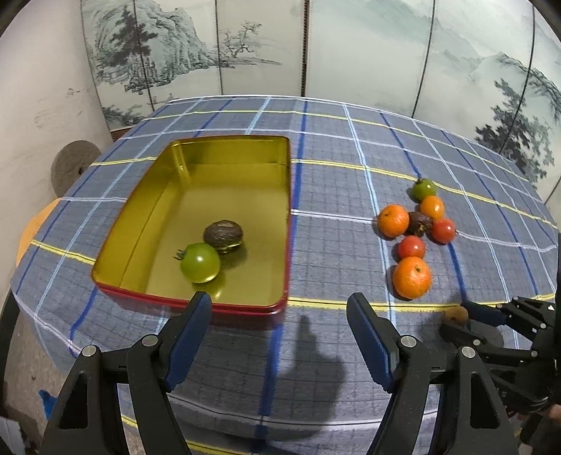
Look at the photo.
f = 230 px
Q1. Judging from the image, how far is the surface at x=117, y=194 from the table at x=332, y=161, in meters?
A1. 0.349

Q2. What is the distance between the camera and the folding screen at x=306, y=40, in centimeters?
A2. 65.9

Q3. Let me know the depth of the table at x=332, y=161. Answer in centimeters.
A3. 34.1

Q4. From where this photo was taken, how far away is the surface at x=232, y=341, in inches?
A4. 6.6

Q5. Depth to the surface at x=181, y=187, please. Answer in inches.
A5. 11.6

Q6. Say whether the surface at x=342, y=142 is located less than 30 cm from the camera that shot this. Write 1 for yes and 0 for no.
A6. 0

